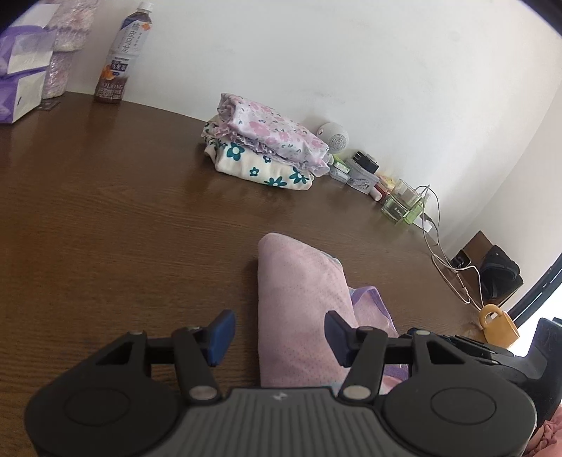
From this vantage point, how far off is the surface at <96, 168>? 22.0 cm.
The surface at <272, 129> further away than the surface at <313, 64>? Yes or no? No.
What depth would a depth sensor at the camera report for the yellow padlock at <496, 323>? 46.5 cm.
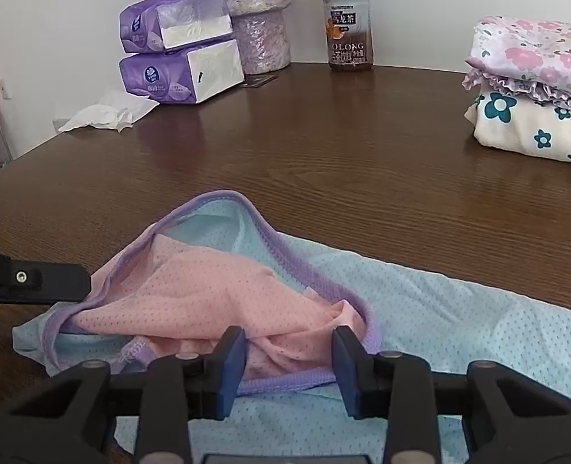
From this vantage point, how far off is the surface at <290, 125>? 41.2 cm.
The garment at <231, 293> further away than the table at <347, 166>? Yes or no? No.
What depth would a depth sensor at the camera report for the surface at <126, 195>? 33.2 cm.
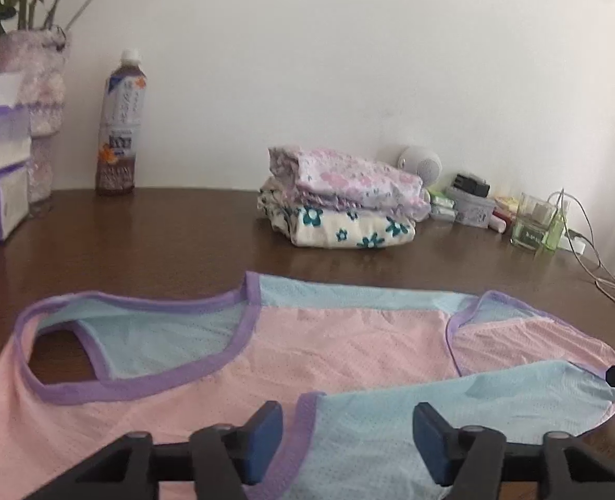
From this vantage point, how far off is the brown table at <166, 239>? 39.4 cm.
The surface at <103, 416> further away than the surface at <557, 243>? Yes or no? No.
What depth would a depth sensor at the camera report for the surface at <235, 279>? 33.7 cm.
